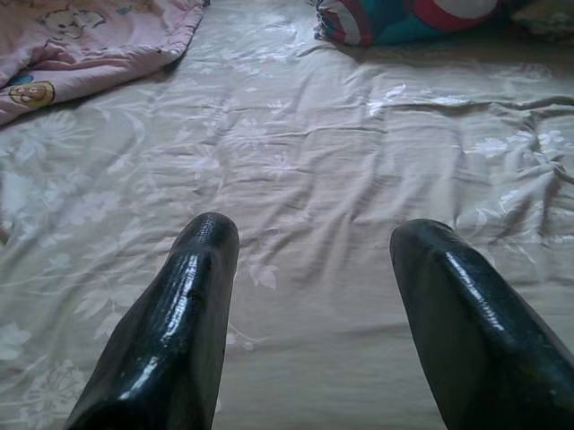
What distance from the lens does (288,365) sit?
1.188ft

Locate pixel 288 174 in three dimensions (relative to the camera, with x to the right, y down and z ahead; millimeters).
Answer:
(0, -63, 570)

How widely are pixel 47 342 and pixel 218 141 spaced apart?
1.277 feet

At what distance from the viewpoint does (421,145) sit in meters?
0.629

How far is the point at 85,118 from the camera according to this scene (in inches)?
26.27

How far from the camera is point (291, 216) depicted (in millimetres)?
504

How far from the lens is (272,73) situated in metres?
0.806

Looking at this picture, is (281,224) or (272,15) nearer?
(281,224)

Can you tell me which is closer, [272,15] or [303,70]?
[303,70]

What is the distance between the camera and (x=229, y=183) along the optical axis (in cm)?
55.3

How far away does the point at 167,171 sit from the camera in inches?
22.39

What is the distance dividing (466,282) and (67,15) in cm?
120.8

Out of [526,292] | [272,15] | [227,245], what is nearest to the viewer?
[227,245]

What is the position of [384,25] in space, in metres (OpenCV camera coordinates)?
(0.226, -0.444, 0.842)

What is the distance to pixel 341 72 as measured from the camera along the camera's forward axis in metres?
0.811

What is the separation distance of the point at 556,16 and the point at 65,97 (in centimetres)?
108.2

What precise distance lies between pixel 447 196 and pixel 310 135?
0.828ft

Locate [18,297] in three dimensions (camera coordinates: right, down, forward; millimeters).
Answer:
(-304, 94, 405)

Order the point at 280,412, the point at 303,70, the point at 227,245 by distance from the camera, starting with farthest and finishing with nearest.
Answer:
1. the point at 303,70
2. the point at 280,412
3. the point at 227,245

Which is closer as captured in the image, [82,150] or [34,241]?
[34,241]

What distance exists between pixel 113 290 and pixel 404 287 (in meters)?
0.403

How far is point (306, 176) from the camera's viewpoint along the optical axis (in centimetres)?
56.7

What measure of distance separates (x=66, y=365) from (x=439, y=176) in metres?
0.545
